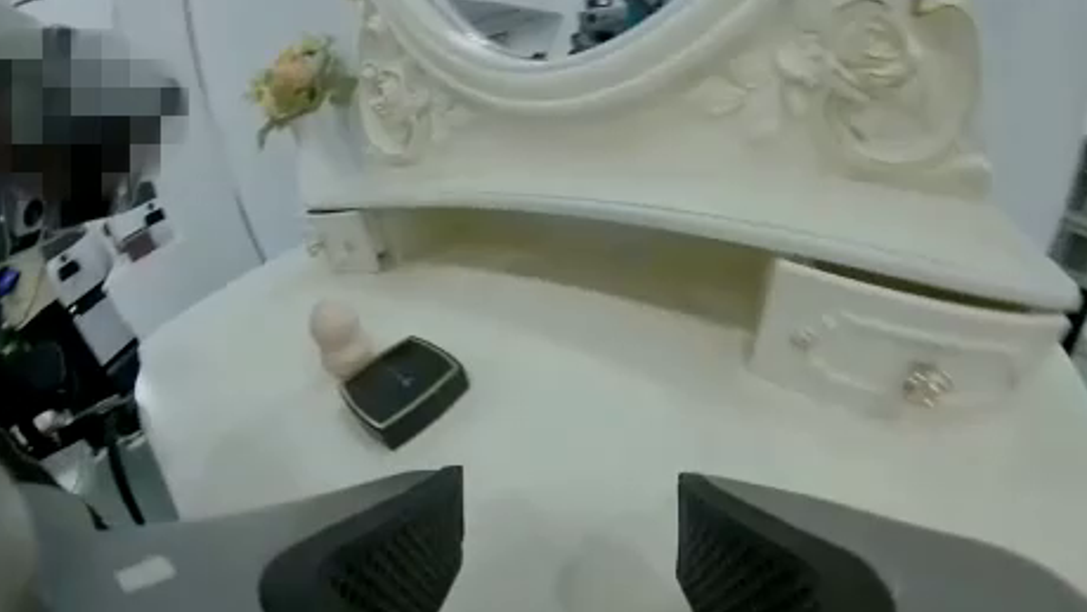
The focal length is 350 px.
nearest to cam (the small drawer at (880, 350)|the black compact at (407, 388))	the small drawer
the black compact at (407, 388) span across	7 centimetres
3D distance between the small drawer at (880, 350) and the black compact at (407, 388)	26 centimetres
